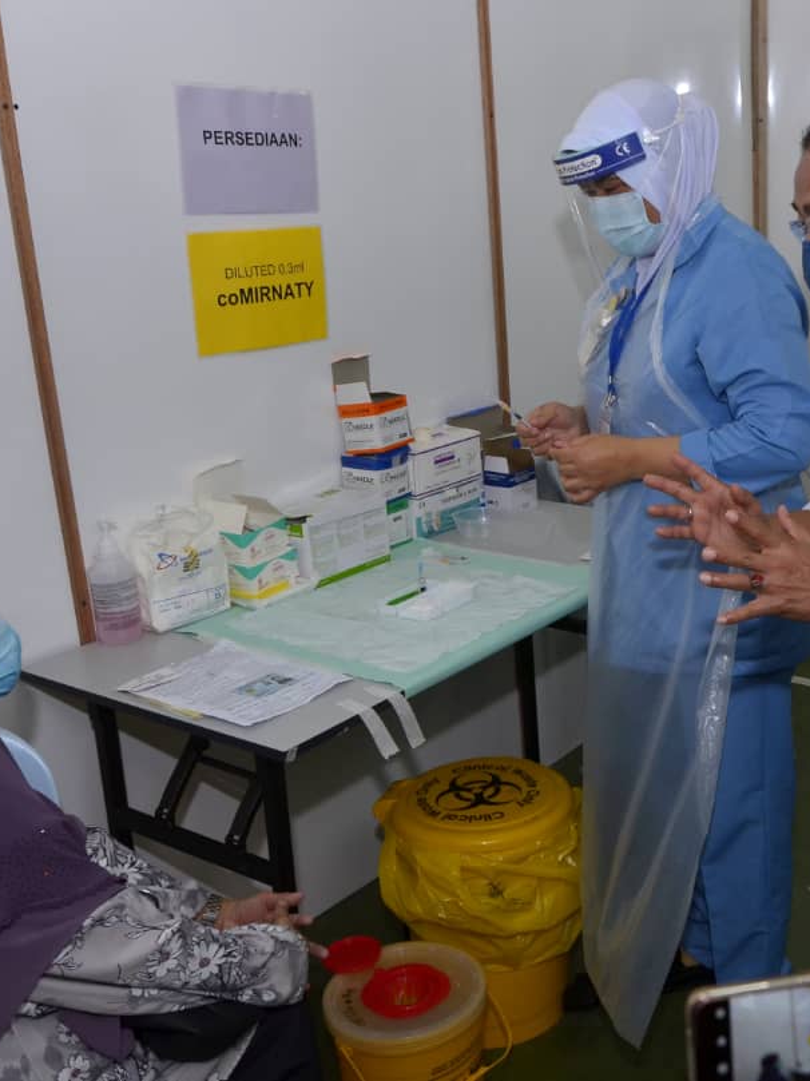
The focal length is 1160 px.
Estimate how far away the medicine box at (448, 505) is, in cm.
274.6
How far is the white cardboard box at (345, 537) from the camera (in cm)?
247.5
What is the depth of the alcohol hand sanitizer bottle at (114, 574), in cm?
219.9
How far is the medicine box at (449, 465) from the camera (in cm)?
274.0
